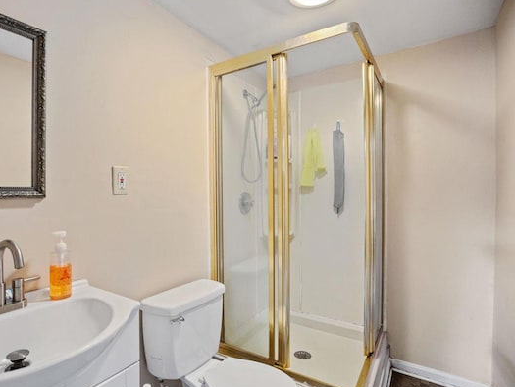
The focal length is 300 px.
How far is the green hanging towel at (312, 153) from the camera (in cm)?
199.3
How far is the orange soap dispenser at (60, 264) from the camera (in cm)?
107.1
